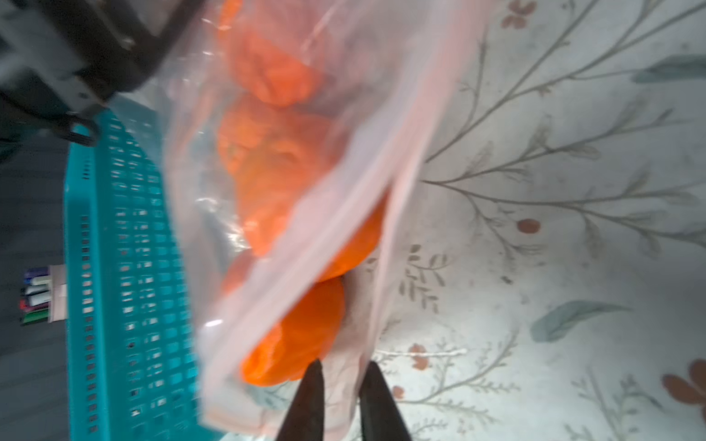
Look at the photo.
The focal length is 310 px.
[request] I want to know how far point (698, 239) is from the camera. Measure in centimetres. No need to be exact. Spell it out.
[reply] nine centimetres
[request] So how far away from us is point (365, 341) in this picture? Measure in centimetres. No need to be exact. Spell it out.
[reply] eighteen centimetres
[request] Distance of point (415, 256) from the lens? Measure in centimetres. No need to be exact. Spell it out.
[reply] sixteen centimetres
[request] Determine whether point (302, 440) is positioned at a distance of less than 16 centimetres from the camera. Reply YES or NO.
[reply] YES
[request] depth of point (44, 248)
Measure in centimetres. No need to be exact. Spell it out.
[reply] sixty-two centimetres
[request] Which object lies further away from the lens, point (509, 340) or point (702, 240)?
[reply] point (509, 340)
[request] distance from point (302, 440) to point (415, 256)? Measure in centimetres. No need to be exact. Spell it out.
[reply] eleven centimetres
